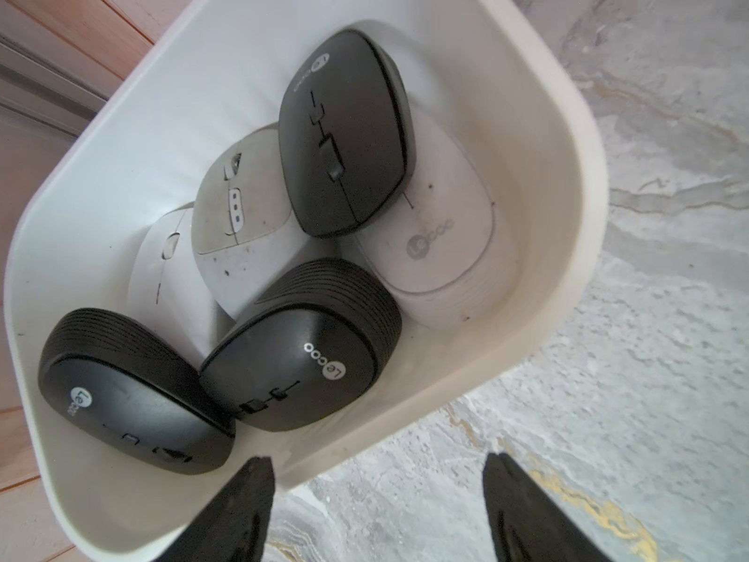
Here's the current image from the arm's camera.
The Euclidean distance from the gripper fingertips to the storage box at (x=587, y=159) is 10cm.
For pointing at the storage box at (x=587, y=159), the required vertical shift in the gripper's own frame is up.
